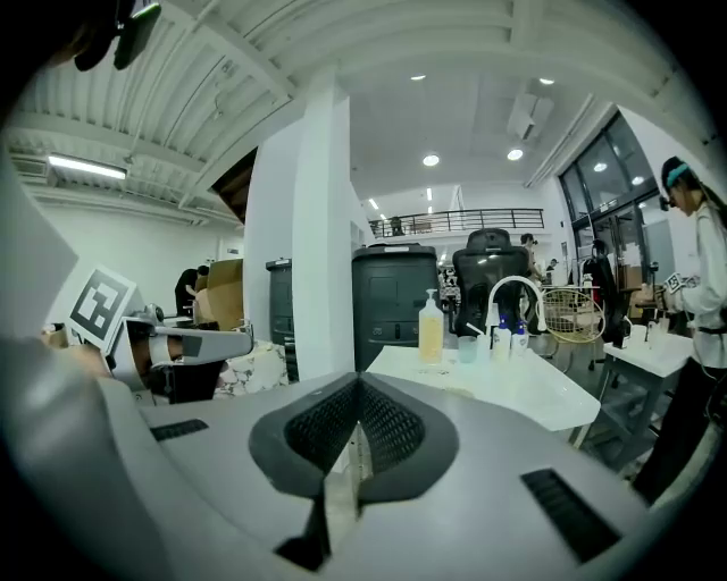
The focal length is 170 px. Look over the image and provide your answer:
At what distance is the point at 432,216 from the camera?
18.009 ft

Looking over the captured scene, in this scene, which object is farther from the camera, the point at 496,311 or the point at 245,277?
the point at 245,277

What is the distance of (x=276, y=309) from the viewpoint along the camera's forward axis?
1226 mm

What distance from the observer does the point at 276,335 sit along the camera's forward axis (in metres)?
1.23

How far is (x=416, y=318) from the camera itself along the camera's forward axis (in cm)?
91.9

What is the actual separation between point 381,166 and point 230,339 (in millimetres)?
6250

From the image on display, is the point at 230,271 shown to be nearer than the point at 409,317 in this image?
No

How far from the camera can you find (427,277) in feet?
3.05

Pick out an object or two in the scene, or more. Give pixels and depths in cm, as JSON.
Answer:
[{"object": "table", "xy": [511, 390], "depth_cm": 41.0}]

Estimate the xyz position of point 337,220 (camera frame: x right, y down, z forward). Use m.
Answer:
(-0.128, -0.326, 0.791)

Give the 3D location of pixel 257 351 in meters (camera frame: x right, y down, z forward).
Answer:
(-0.506, 0.299, 0.707)

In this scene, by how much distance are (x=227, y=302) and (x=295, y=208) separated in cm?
112.2

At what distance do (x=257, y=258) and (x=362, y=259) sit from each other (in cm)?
96.4

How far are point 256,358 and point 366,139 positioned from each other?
5.57 metres

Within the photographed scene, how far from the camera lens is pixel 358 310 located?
38.39 inches

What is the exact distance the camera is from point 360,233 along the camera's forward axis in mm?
3037

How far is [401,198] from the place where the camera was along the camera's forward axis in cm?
585.7

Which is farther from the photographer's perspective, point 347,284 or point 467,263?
point 467,263
